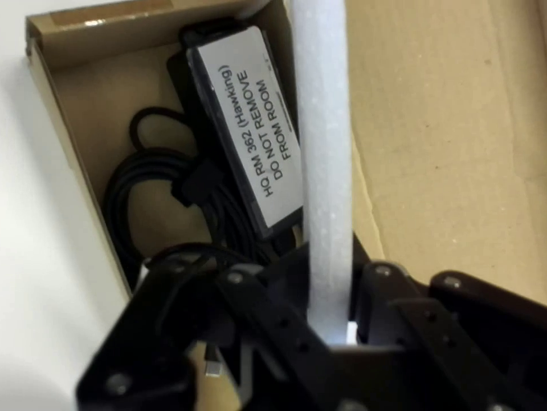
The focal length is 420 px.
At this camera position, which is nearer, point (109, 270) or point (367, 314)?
point (367, 314)

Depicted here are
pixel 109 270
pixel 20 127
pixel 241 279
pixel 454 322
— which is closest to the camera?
pixel 454 322

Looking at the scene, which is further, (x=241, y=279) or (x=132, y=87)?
(x=132, y=87)

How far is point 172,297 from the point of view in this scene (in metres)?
0.11

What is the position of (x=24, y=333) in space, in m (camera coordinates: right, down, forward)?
(-0.119, 0.061, 0.191)

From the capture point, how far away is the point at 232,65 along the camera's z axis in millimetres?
202

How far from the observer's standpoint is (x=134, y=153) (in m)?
0.21

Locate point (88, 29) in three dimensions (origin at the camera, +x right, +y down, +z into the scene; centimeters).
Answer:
(-7.4, -7.1, 16.4)

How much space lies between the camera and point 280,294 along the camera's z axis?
0.13 m

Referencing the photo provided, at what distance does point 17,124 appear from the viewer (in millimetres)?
190

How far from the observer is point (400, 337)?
10.2 cm

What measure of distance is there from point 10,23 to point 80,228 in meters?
0.10

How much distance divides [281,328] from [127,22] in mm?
143

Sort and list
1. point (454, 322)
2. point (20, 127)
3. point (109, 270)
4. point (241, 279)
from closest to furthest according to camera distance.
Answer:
1. point (454, 322)
2. point (241, 279)
3. point (20, 127)
4. point (109, 270)

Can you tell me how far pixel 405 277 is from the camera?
0.422ft

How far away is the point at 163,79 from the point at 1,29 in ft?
0.25

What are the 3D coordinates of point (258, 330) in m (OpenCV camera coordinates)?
(-0.004, 0.031, 0.102)

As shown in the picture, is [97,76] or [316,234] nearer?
[316,234]

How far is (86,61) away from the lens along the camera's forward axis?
202mm

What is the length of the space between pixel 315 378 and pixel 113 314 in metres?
0.17

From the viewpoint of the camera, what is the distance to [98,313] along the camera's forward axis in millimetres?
209

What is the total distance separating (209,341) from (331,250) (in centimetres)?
4.8

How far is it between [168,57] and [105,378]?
183mm
